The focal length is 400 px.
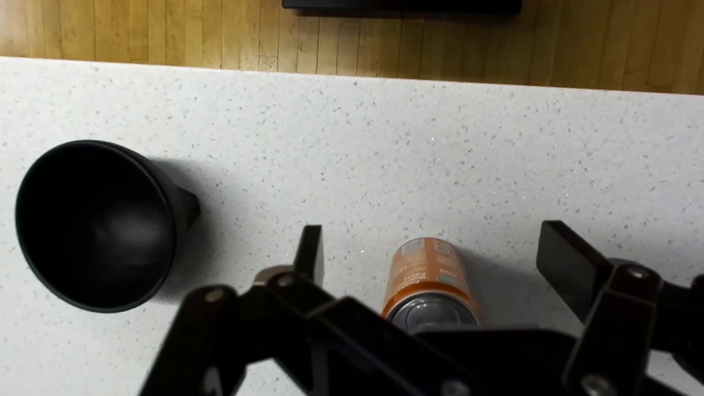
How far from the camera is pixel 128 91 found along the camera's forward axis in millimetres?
327

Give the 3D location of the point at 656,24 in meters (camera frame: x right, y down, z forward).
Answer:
(0.795, -0.460, 1.064)

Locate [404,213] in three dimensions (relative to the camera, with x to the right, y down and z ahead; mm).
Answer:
(39, 11, 315)

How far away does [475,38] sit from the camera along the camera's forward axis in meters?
1.12

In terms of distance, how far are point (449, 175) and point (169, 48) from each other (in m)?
1.22

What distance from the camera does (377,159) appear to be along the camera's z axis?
0.31 m

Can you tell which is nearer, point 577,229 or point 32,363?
point 577,229

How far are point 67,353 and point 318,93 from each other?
32.8cm

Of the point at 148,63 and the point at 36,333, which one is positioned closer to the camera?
the point at 36,333

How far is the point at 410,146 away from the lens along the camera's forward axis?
30.7 centimetres

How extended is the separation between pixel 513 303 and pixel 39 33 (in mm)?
1615

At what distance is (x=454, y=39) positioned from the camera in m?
1.13

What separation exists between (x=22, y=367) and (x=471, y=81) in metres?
1.11

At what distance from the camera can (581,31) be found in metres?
1.09

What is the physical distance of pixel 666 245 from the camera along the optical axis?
0.966ft

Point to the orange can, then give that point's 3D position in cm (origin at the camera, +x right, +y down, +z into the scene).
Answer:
[430,275], at (4.4, 4.4, 23.1)

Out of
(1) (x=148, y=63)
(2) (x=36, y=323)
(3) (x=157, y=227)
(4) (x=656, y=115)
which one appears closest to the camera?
(4) (x=656, y=115)

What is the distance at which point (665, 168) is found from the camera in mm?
287
